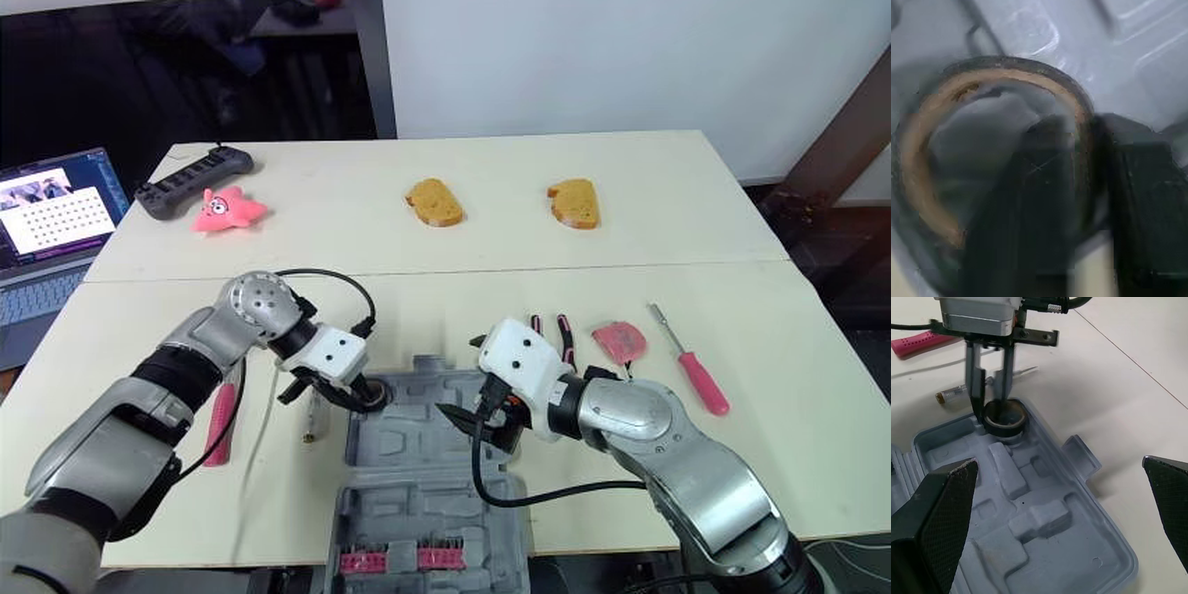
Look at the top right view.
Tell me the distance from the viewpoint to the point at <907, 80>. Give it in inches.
4.3 in
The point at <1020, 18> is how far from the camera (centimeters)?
11.1 cm
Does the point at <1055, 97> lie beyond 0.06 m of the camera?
Yep
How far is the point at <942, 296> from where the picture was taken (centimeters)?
9.8 cm
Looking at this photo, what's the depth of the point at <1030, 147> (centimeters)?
8.4 cm
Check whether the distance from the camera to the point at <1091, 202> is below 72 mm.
Nope
